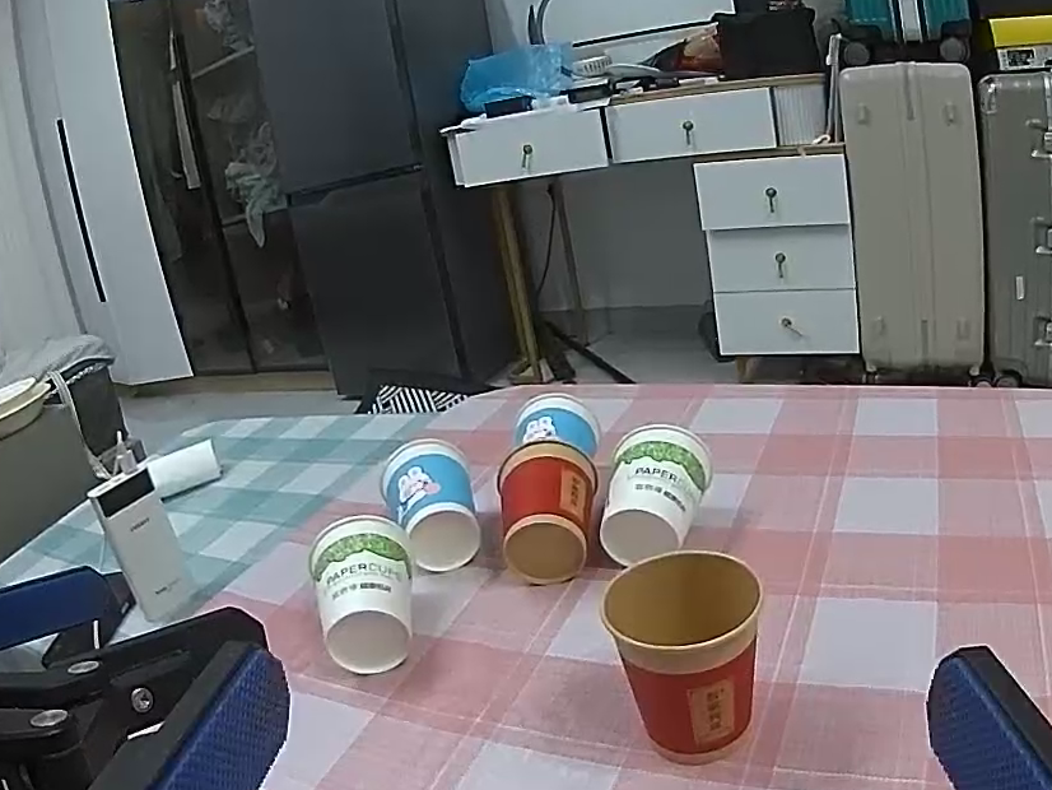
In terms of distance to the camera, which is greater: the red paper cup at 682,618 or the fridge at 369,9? The fridge.
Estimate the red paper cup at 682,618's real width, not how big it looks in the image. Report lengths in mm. 60 millimeters.
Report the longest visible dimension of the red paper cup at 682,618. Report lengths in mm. 102 millimeters.
